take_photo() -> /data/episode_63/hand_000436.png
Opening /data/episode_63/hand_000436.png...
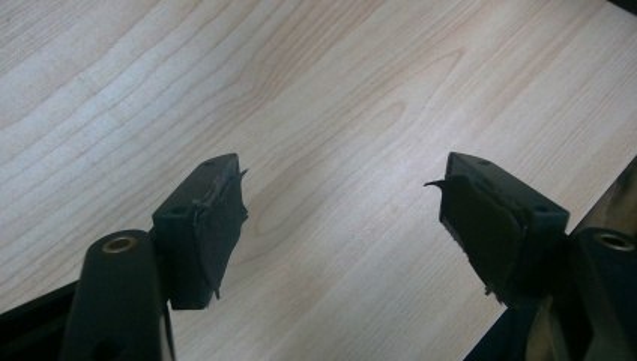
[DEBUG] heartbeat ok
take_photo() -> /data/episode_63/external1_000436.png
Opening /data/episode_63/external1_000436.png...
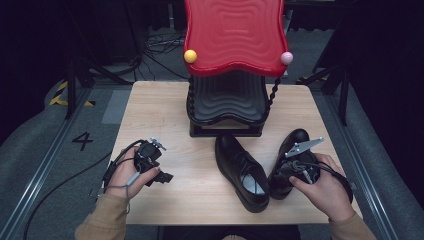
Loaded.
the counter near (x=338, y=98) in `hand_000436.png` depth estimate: 6.8 inches
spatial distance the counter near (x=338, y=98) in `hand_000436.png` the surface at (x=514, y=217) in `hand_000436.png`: 4.6 inches
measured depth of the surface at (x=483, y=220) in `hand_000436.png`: 3.4 inches
